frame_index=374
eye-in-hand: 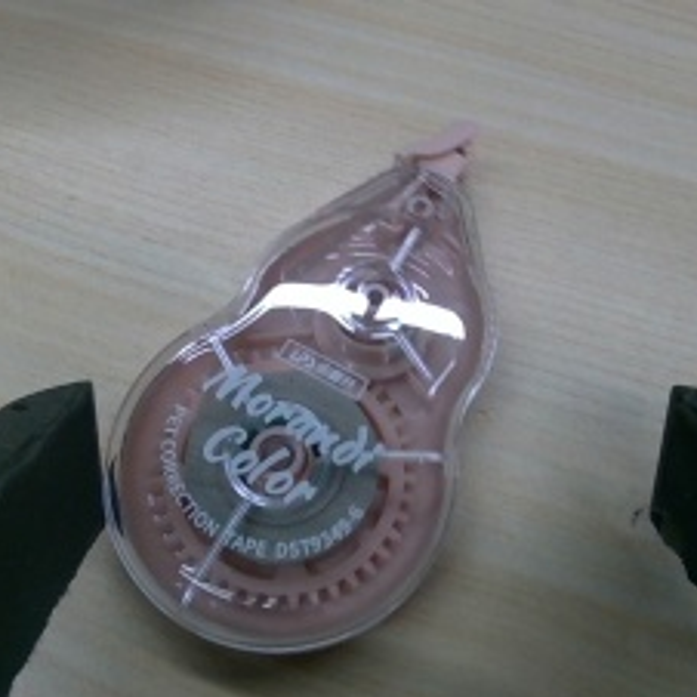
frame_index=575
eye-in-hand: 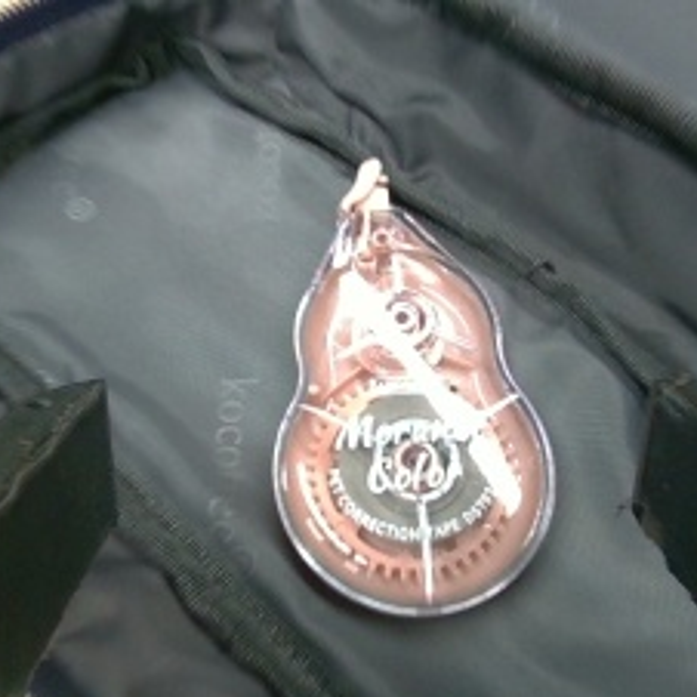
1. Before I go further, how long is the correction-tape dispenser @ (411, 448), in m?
0.078 m
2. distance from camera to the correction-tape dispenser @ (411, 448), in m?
0.136 m
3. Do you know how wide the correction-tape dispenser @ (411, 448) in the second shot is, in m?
0.052 m
